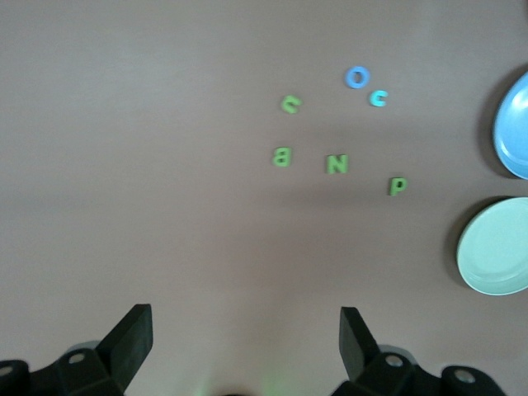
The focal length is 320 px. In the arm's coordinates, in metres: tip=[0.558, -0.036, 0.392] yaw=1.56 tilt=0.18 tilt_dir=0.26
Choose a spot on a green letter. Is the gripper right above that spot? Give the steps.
Green letter: at (336, 162)
Going straight down, the gripper lands at: (248, 178)
Gap right in the picture ≈ 0.149 m
Gap up in the picture ≈ 0.023 m
Picture right, in the arm's axes = (cos(yaw), sin(yaw)) = (cos(1.56), sin(1.56)) = (0.011, 1.000)
Picture up, in the arm's axes = (-sin(yaw), cos(yaw)) = (-1.000, 0.011)
Move = gap right × picture right + gap up × picture up = 0.149 × (0.011, 1.000) + 0.023 × (-1.000, 0.011) = (-0.021, 0.149) m
Goal = tip + move = (0.558, -0.036) + (-0.021, 0.149) = (0.537, 0.113) m
Length of the move = √((-0.021)² + 0.149²) = 0.150 m
Lined up (within 0.02 m)? 0.150 ≥ 0.02, so no
